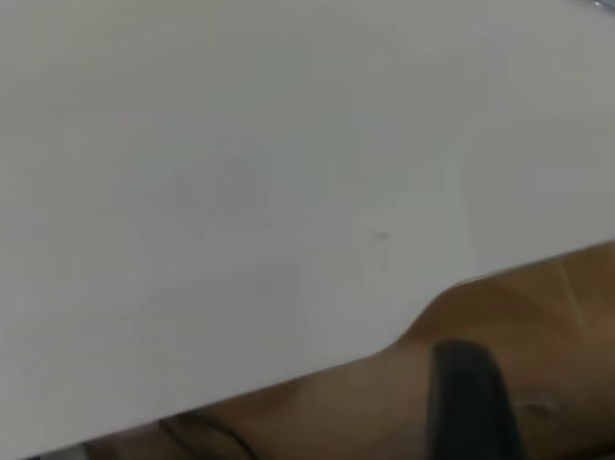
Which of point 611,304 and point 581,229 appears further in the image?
point 611,304

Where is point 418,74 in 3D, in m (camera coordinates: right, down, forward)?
(0.062, -0.088, 0.509)

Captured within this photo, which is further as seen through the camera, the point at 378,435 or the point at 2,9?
the point at 378,435

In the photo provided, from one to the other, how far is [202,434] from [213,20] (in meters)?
0.69

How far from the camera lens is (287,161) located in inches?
19.64

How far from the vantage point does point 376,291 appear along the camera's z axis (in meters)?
0.49

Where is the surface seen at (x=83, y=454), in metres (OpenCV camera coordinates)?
(-0.253, 0.255, 1.048)

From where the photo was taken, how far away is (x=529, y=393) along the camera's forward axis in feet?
3.99

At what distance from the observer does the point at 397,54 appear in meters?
0.51

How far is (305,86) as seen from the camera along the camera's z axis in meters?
0.51

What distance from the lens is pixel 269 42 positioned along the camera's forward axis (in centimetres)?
51.0

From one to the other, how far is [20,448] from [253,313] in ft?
0.44

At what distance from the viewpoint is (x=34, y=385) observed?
1.561 feet

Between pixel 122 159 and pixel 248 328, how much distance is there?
11.5 cm

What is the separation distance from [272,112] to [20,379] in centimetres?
19.4

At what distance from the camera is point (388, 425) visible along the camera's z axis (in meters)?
1.11

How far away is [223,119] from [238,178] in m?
0.04

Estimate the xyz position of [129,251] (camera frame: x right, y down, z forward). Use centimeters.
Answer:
(-9.5, 1.1, 48.8)

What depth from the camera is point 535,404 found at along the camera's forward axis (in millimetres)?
1212

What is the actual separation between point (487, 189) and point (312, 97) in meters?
0.11

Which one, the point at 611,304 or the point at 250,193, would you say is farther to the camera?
the point at 611,304
